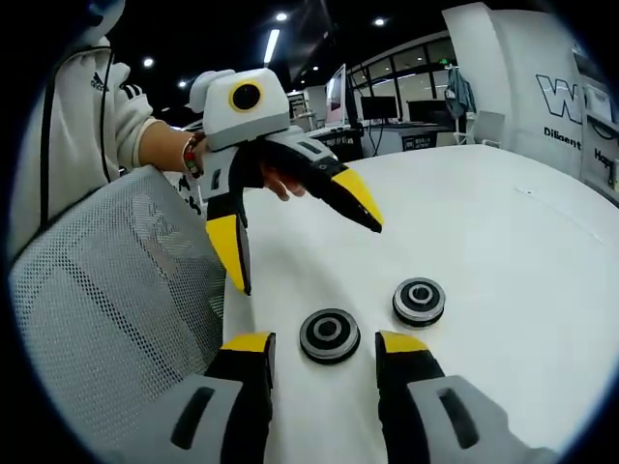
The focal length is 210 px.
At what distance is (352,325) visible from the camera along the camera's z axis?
5.21 inches

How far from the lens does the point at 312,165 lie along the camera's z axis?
0.144 m

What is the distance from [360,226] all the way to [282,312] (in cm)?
15.8

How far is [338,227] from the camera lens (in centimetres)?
28.6

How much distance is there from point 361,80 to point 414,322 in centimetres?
538.9

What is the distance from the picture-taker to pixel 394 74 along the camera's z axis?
114.63 inches

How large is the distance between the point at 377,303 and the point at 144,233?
25.1 cm

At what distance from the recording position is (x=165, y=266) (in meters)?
0.175

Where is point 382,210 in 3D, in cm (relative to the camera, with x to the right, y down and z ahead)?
(10.0, -4.2, 30.4)

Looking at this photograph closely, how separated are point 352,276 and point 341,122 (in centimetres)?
62.1

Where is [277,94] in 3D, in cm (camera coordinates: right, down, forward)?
(-3.4, -11.9, 13.8)

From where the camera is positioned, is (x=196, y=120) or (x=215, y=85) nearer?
(x=215, y=85)

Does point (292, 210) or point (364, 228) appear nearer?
point (364, 228)

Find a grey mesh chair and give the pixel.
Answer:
(107,309)

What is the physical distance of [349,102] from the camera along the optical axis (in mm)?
642

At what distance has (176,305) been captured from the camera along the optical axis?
0.524 ft

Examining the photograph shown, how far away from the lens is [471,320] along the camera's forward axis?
12.0cm

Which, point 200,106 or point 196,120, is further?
point 196,120
